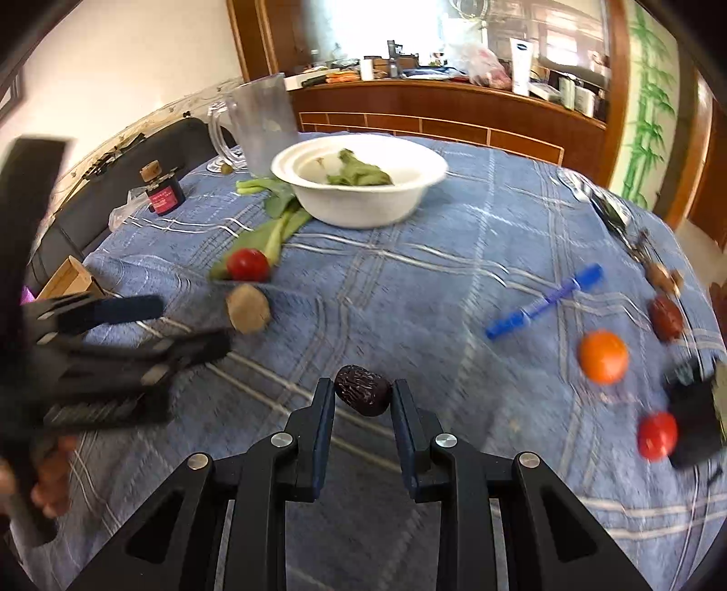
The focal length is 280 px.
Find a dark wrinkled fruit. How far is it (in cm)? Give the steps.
Position in the image: (362, 388)
Opposite edges: (353, 408), (371, 371)
Apparent span = sqrt((371 - 353)^2 + (408 - 371)^2) = 41 px
Real span ≈ 1.7 cm
Depth = focal length * real span / apparent span = 280 * 1.7 / 41 = 11.6 cm
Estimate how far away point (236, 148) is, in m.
0.49
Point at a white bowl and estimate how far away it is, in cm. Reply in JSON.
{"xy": [412, 165], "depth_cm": 23.5}
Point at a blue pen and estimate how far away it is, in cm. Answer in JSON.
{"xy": [591, 273], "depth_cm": 16.5}
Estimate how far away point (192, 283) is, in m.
0.22
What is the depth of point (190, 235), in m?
0.28
